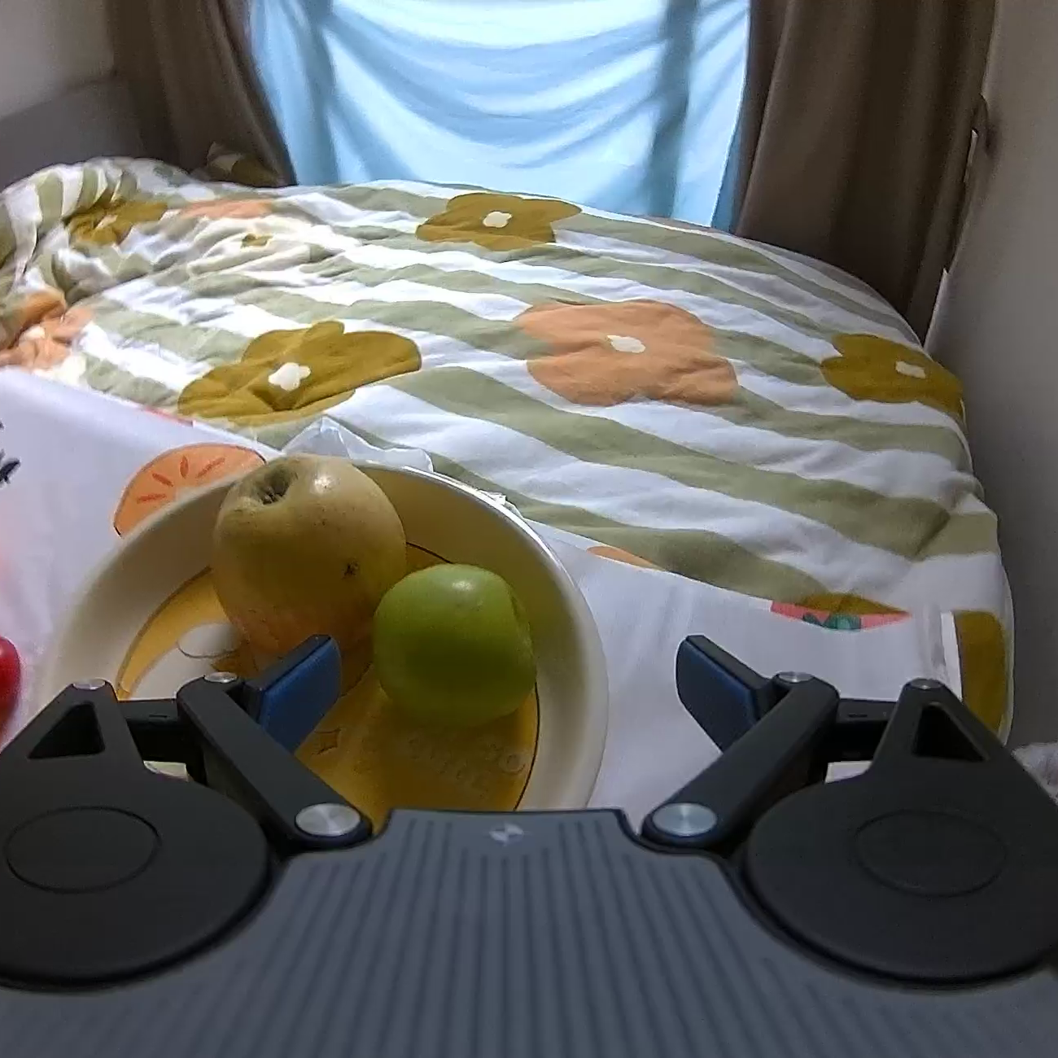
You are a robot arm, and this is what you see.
If you measured straight from the printed cloth located at x=48, y=504 to the green apple located at x=455, y=644 with a ruler, what would you get in centimetres? Leave out the unit. 27.0
Find the true width of the green apple located at x=455, y=644. (Unit: centimetres) Leave out the unit. 5.0
Okay, the bowl located at x=582, y=618 versus the printed cloth located at x=48, y=504: which one's closer to the camera? bowl
What is the distance between the bigger yellow-green apple located at x=308, y=553 and the bowl located at x=582, y=618, measured point to point in centimetres? Leave out the unit. 9.2
